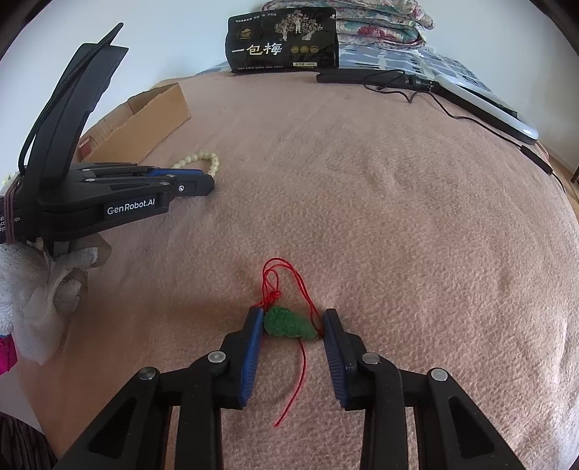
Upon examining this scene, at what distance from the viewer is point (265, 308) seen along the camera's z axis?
0.124 meters

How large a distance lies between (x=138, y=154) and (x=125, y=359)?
0.241 m

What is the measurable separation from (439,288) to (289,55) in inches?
18.56

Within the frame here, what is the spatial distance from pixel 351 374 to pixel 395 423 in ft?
0.088

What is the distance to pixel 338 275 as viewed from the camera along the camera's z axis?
131 mm

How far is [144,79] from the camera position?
0.474 metres

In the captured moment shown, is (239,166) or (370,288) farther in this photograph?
(239,166)

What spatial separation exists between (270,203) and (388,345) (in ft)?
0.404

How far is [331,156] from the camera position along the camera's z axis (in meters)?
0.199

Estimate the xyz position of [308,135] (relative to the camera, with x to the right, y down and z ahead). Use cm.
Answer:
(2.0, -10.3, 22.5)

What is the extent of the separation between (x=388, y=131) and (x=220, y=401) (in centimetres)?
27.0

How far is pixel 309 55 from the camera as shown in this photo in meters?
0.356

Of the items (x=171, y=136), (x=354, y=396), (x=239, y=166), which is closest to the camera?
(x=354, y=396)

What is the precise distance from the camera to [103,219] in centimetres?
8.8

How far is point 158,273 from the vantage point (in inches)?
5.76

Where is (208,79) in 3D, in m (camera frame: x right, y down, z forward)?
(-0.192, -0.379, 0.447)

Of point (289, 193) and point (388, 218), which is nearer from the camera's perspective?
point (388, 218)

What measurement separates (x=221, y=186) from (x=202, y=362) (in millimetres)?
153

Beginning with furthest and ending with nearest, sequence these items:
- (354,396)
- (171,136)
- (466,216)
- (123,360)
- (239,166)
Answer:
(171,136) > (239,166) > (466,216) > (123,360) > (354,396)

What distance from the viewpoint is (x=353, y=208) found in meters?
0.158

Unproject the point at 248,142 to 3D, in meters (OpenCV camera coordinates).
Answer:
(-0.043, -0.097, 0.230)

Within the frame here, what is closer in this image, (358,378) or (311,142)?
(358,378)

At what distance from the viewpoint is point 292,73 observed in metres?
0.387
